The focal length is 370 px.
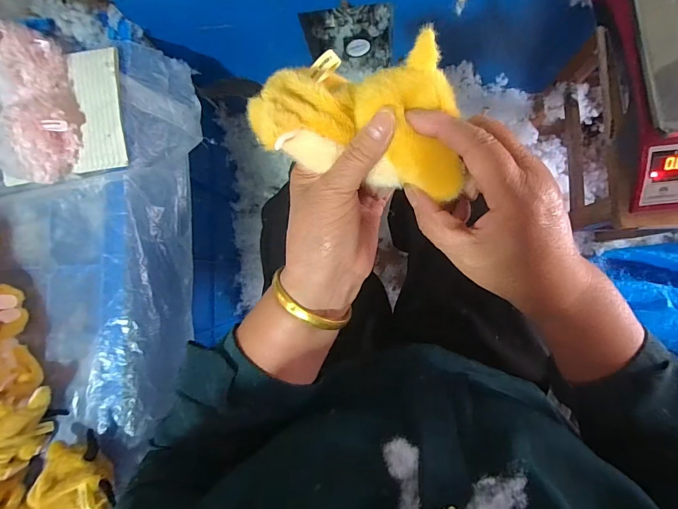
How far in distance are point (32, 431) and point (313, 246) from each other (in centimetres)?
48.1

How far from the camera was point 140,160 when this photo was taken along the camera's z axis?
0.548m

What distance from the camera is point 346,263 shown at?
244mm

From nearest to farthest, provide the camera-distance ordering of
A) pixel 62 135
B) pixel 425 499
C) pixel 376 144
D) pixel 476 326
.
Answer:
pixel 425 499, pixel 376 144, pixel 476 326, pixel 62 135

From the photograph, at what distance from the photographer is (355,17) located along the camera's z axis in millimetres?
649

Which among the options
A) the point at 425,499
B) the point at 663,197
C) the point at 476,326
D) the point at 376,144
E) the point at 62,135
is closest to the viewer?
the point at 425,499

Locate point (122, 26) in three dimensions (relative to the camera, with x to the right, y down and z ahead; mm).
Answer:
(-316, -335, 553)

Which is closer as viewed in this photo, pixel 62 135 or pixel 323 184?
pixel 323 184

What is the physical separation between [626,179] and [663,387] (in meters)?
0.376

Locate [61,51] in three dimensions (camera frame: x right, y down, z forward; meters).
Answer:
(-0.392, -0.288, 0.540)

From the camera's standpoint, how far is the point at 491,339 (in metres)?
0.409

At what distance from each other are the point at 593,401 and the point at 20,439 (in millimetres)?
601

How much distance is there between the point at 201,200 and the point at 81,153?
25.4cm

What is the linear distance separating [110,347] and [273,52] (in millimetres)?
526

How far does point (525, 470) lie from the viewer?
0.584 ft

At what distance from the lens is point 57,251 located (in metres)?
0.541

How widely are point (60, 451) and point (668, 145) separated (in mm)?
851

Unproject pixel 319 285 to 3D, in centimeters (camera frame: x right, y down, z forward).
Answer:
(-1.2, 1.9, 24.4)

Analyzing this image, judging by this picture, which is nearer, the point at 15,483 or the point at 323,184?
the point at 323,184

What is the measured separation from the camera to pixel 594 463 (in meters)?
0.201

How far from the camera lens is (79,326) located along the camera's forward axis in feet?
1.766

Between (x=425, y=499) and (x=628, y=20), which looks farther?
(x=628, y=20)

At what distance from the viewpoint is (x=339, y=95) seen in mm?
227
